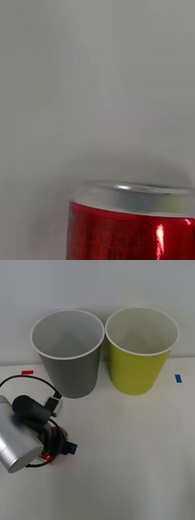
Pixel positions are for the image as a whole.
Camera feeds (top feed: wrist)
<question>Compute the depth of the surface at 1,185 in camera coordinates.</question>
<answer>0.157 m</answer>
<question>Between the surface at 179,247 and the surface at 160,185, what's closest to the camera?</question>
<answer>the surface at 179,247</answer>
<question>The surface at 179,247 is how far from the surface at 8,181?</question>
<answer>0.081 m</answer>
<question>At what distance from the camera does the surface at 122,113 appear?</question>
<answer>0.153 m</answer>
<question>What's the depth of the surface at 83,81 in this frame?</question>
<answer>0.157 m</answer>
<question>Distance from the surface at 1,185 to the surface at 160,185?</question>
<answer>0.064 m</answer>
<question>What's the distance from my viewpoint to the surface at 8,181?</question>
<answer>0.157 m</answer>
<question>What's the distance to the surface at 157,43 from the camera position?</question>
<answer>0.154 m</answer>
